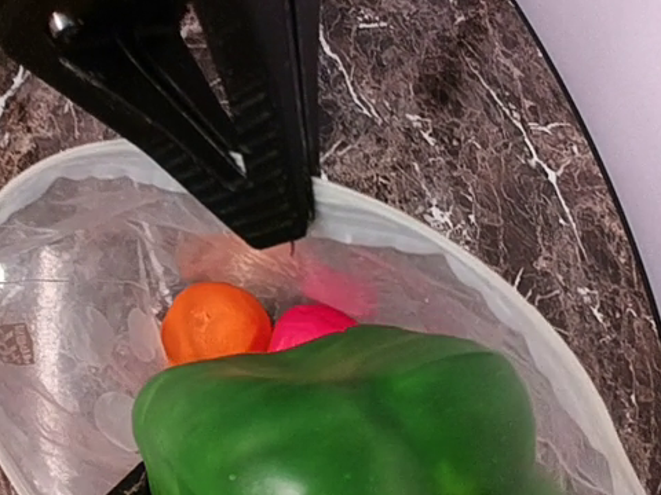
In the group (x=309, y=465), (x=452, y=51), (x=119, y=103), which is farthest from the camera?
(x=452, y=51)

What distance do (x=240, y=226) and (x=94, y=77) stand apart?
0.044 m

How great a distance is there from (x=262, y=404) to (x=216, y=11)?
60 millimetres

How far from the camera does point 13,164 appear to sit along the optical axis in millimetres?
371

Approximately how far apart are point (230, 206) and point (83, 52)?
0.149 feet

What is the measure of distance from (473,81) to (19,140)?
1.636 feet

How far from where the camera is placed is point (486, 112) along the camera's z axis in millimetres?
502

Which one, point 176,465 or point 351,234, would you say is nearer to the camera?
point 176,465

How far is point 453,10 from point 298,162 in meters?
0.607

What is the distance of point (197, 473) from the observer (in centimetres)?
6.0

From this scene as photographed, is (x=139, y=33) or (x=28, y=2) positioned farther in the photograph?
(x=139, y=33)

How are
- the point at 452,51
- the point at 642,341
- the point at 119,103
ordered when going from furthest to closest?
the point at 452,51 > the point at 642,341 > the point at 119,103

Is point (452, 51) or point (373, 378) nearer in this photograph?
point (373, 378)

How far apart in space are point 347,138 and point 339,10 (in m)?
0.203

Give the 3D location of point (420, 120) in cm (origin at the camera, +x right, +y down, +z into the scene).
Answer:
(9.4, -13.3, 47.6)

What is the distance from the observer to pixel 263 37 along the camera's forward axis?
72 millimetres

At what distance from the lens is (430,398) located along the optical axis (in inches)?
2.45

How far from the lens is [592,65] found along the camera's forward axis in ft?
1.727

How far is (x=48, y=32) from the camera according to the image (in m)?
0.074

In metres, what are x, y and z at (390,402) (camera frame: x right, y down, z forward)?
(0.008, 0.021, 0.061)

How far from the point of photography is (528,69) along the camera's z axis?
0.554 meters

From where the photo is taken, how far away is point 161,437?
7.1 cm

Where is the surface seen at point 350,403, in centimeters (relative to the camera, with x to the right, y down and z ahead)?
(0.3, 2.1, 6.0)
